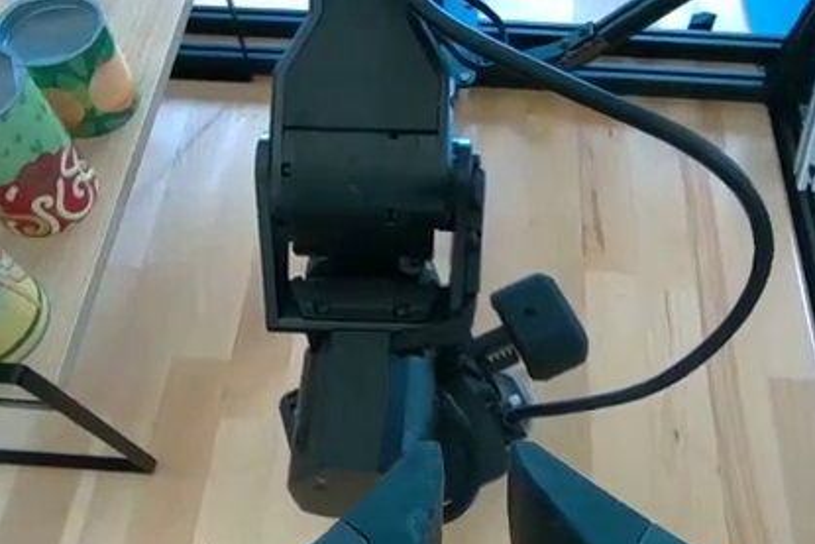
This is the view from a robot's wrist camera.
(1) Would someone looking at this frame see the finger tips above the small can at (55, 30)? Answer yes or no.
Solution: no
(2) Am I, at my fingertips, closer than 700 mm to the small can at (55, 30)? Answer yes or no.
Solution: yes
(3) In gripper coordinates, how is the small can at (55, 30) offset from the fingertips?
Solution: left 226 mm / up 112 mm / forward 326 mm
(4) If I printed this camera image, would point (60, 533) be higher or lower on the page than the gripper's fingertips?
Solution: lower
